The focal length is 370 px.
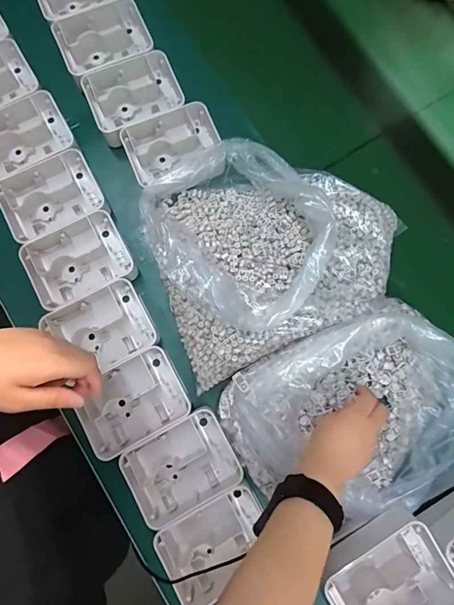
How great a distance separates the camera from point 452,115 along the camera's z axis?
1.941 ft

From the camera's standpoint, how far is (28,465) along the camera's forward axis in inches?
14.84

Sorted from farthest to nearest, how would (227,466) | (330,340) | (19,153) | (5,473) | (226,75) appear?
(226,75) > (19,153) > (227,466) > (330,340) > (5,473)

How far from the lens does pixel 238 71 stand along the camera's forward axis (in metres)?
0.991

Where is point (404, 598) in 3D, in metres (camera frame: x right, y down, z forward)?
(0.193, 0.323, 0.406)

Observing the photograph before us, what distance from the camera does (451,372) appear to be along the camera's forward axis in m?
0.448

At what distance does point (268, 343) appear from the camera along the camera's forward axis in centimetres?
46.0

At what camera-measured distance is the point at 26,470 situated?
1.224ft

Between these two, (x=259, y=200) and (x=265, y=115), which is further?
(x=265, y=115)

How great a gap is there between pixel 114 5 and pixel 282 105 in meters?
0.618

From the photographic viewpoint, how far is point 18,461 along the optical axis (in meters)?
0.368

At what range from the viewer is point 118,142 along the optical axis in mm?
529

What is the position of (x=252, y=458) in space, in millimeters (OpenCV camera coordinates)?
(32, 190, 456)

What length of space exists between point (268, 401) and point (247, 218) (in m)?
0.246

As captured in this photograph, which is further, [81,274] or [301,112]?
[301,112]

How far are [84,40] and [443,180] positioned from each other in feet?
1.842

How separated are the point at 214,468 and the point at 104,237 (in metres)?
0.345

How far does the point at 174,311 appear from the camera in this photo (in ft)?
1.618

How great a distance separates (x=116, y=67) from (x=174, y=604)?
0.684 metres

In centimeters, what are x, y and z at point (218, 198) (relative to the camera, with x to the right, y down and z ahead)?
(-1.1, -14.4, 51.6)

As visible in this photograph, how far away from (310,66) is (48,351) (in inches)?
38.73

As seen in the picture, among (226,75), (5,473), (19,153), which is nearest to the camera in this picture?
(5,473)
